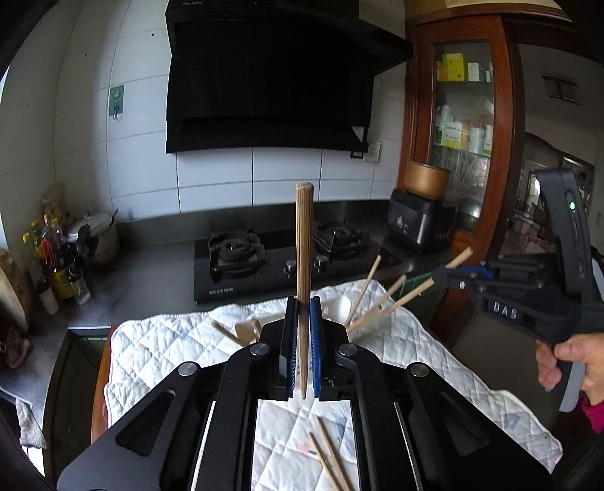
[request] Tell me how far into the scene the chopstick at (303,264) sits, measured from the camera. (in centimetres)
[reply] 11.5 centimetres
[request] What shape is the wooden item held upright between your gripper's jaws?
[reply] It is long, thin and straight, like a stick.
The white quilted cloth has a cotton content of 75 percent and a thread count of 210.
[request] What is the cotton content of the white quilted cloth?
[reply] 75 percent
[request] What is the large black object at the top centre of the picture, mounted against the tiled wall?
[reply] It is a range hood.
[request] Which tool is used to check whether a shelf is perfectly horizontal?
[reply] A spirit level
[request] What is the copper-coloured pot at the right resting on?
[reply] A black appliance on the counter
